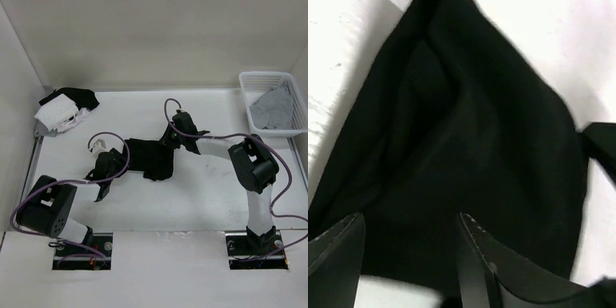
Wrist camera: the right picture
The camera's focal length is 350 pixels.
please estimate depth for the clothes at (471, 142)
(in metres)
0.205 m or so.
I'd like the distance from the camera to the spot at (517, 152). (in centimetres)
Roughly 23.6 cm from the viewpoint.
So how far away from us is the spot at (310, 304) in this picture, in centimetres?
Somewhere near 7.6 cm.
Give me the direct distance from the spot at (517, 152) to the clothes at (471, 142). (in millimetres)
It comes to 44 mm.
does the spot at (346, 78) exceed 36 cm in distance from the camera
No
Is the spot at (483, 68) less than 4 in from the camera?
No
